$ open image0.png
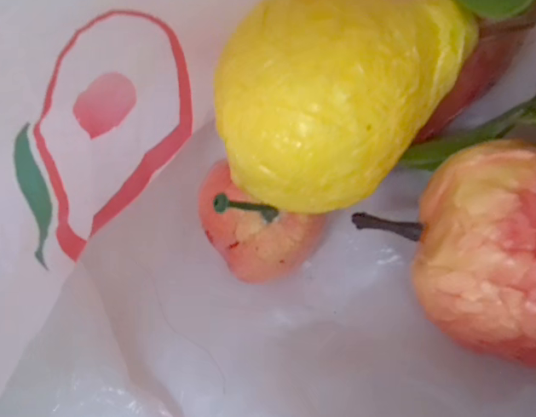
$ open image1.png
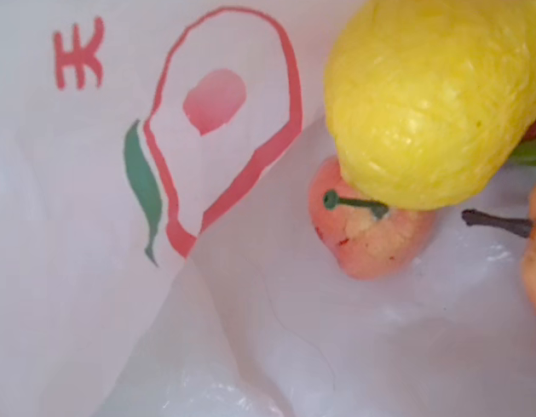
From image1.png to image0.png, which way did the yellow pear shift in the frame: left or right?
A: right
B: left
B: left
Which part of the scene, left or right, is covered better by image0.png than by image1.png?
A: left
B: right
B: right
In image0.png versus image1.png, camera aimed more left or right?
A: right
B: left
A: right
